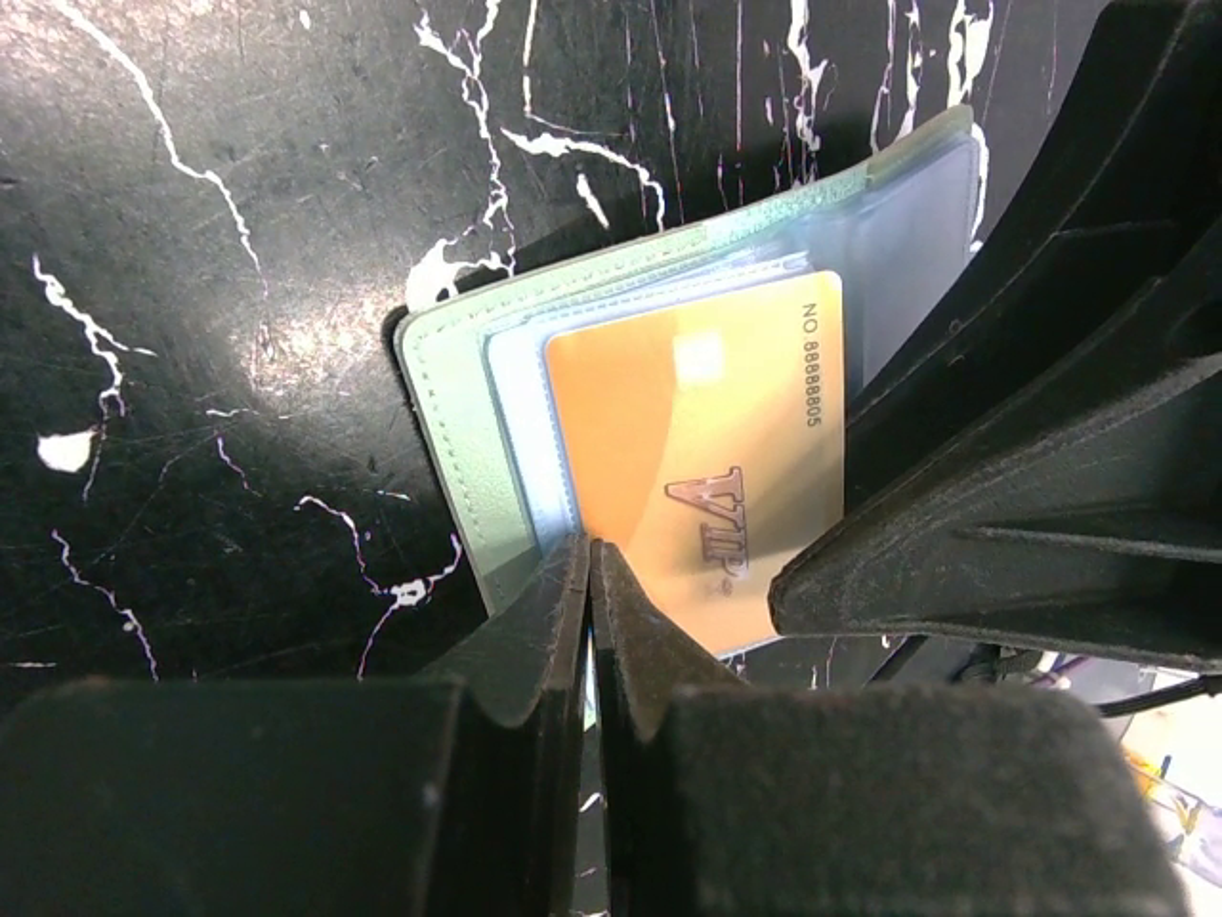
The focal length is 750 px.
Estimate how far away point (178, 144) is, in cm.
9.3
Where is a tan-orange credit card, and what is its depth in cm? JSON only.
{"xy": [701, 409], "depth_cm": 13.9}
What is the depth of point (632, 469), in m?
0.142
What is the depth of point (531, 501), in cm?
13.9
